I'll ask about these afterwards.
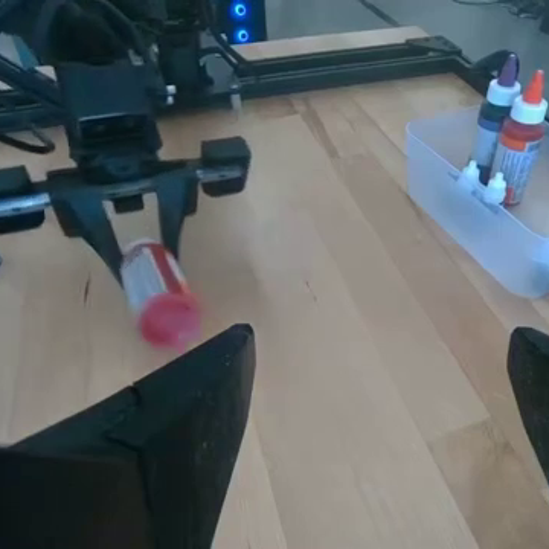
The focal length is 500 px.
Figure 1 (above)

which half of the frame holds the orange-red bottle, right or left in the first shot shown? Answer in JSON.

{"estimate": "right"}

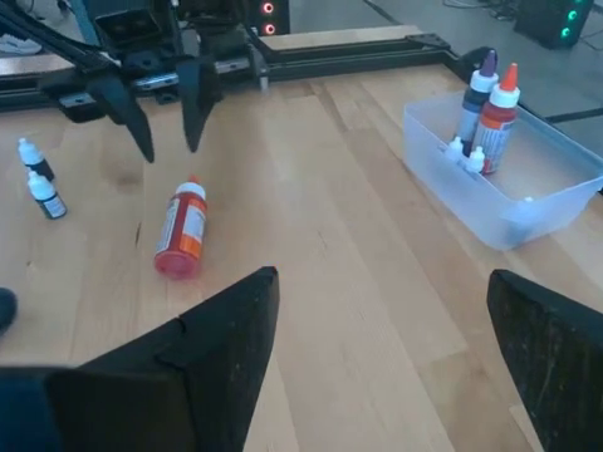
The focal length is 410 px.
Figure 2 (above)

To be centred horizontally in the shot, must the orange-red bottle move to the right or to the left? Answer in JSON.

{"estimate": "right"}

